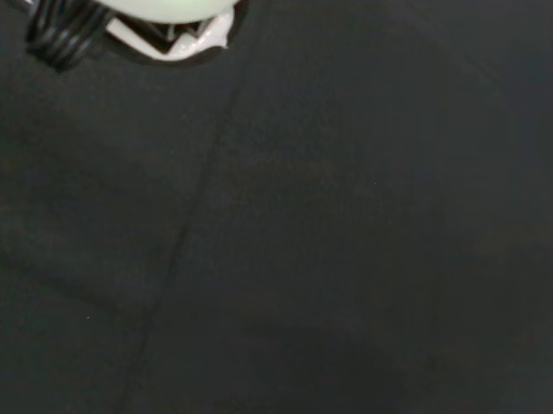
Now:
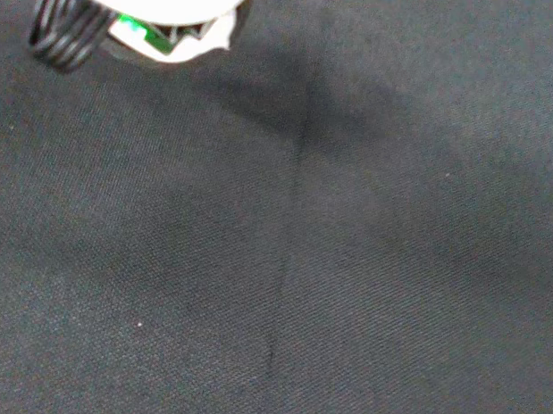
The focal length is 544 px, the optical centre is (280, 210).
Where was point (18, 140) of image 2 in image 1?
[39, 214]
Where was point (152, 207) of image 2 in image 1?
[98, 258]
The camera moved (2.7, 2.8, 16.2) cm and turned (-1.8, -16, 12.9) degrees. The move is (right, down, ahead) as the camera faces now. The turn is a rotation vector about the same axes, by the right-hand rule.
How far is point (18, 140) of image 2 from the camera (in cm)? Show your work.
Match in image 1: (39, 214)
Lens distortion: small
Without the rotation = (39, 214) rotated by (1.8, 16, -12.9) degrees = (208, 231)
Disparity in x = 208 - 18 = 190 px
Pixels from centre = 208 - 280 = -72 px
Depth = (focal length × move right - pixels from centre × move ahead) / disparity = (544 × 2.7 - (-72) × 16.2) / 190 = (1468.8 - (-1166.4)) / 190 = 2635.2 / 190 = 13.9 cm
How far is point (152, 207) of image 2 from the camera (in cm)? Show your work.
Match in image 1: (98, 258)
Lens distortion: small
Without the rotation = (98, 258) rotated by (1.8, 16, -12.9) degrees = (268, 260)
Disparity in x = 268 - 152 = 116 px
Pixels from centre = 268 - 280 = -12 px
Depth = (focal length × move right - pixels from centre × move ahead) / disparity = (544 × 2.7 - (-12) × 16.2) / 116 = (1468.8 - (-194.4)) / 116 = 1663.2 / 116 = 14.3 cm
